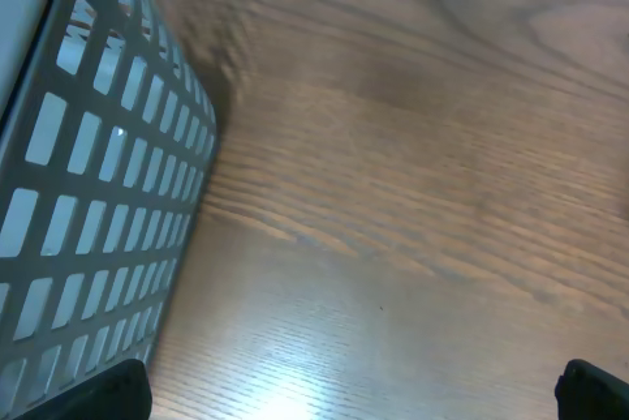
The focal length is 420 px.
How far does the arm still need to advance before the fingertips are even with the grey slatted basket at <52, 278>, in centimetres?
8.8 cm.
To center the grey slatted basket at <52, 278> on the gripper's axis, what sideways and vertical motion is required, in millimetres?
132 mm left, then 27 mm down.
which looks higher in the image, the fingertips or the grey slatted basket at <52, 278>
The grey slatted basket at <52, 278>.
